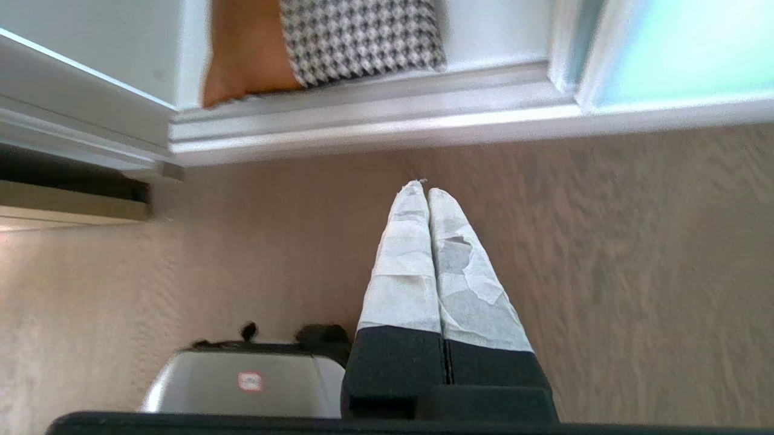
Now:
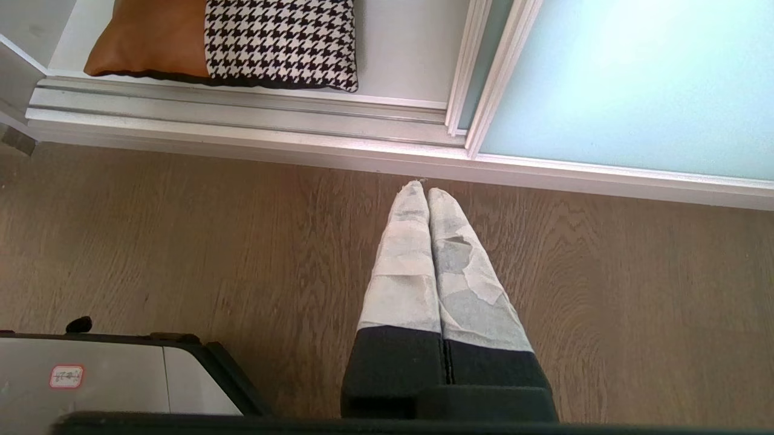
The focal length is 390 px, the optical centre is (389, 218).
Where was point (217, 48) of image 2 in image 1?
[303, 58]
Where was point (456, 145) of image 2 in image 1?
[565, 101]
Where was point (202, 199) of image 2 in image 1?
[319, 197]
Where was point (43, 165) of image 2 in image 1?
[193, 188]
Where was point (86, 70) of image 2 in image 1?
[202, 104]
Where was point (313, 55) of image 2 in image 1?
[394, 41]
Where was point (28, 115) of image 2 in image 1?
[171, 149]
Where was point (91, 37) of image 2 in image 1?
[199, 68]
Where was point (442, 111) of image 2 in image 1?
[546, 66]
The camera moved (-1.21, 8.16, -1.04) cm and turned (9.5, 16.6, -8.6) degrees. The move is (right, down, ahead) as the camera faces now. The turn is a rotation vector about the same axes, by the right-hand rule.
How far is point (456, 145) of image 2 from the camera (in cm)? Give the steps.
Match in image 1: (565, 101)
Lens distortion: small
With the camera's turn undone = (565, 101) rotated by (-9.5, -16.6, 8.6) degrees = (448, 192)
Shift in y = 192 - 145 = 47 px
Pixels from centre = 192 - 218 = -26 px
Depth = (focal length · move down - pixels from centre · move ahead) / shift = (390 · 8.16 - (-26) · (-1.04)) / 47 = (3182.4 - 27.04) / 47 = 3155.36 / 47 = 67.1 cm
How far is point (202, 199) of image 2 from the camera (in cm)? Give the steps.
Match in image 1: (319, 197)
Lens distortion: small
With the camera's turn undone = (319, 197) rotated by (-9.5, -16.6, 8.6) degrees = (191, 243)
Shift in y = 243 - 199 = 44 px
Pixels from centre = 243 - 218 = 25 px
Depth = (focal length · move down - pixels from centre · move ahead) / shift = (390 · 8.16 - 25 · (-1.04)) / 44 = (3182.4 - (-26)) / 44 = 3208.4 / 44 = 72.9 cm
